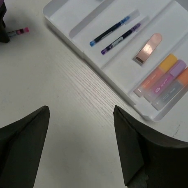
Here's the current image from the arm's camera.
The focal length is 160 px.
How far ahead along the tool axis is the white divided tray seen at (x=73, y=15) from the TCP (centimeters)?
Approx. 30.2 centimeters
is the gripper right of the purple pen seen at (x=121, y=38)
No
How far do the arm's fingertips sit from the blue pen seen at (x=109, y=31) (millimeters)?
Approx. 278 millimeters
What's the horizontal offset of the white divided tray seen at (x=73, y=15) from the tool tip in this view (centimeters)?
Left 3.0 centimeters
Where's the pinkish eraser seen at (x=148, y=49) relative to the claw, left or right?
Right
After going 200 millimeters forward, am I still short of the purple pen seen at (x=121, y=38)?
Yes
